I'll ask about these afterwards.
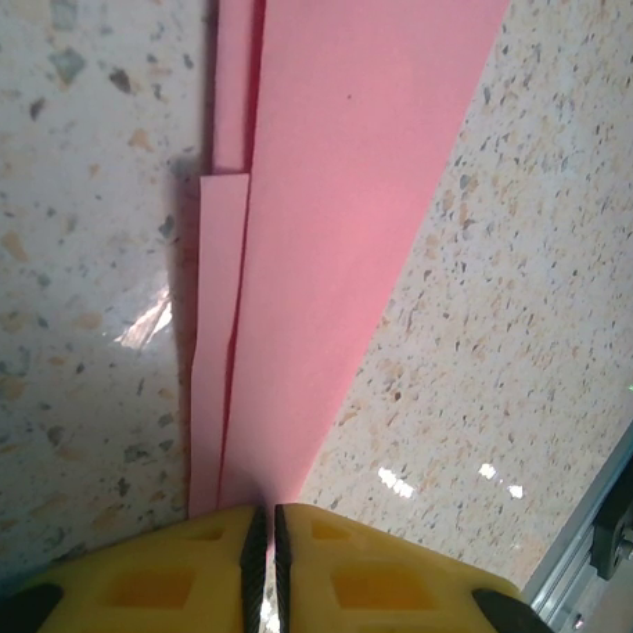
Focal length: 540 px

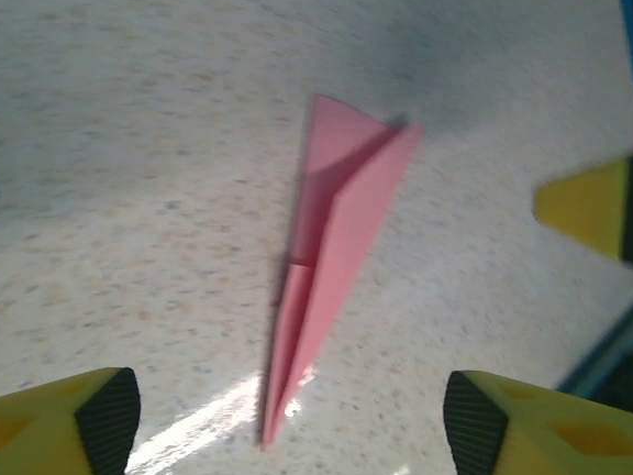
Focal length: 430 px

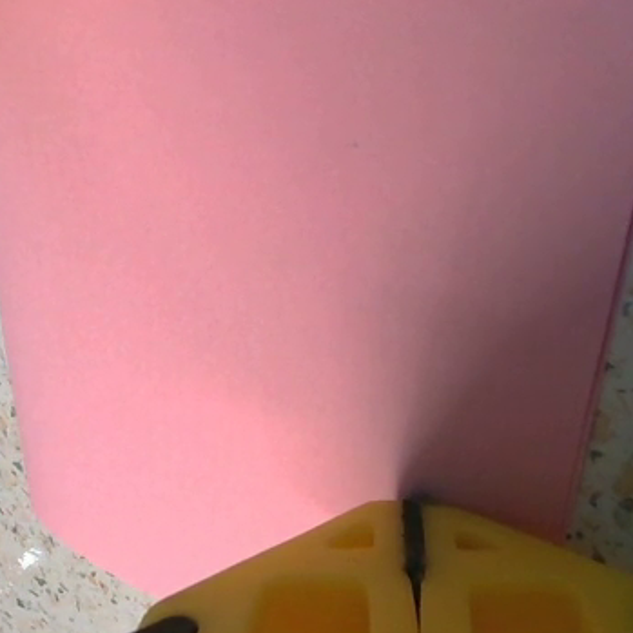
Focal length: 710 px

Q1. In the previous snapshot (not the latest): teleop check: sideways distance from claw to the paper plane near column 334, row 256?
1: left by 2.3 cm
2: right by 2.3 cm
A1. 2

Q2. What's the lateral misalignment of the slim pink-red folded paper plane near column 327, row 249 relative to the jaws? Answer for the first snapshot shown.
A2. right by 0.9 cm

